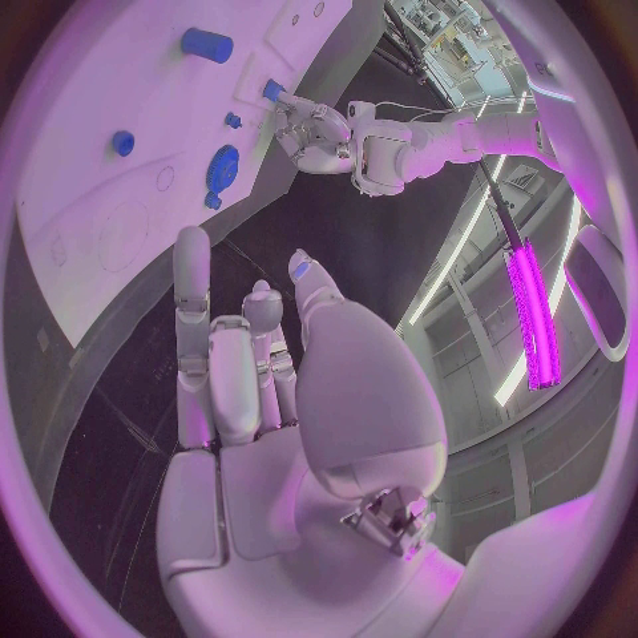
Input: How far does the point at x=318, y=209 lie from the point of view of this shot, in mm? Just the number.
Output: 951
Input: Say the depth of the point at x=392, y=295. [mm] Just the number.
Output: 1226
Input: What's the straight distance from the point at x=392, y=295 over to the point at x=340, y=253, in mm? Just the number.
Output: 478
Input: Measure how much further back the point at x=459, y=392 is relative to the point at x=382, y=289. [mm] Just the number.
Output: 747
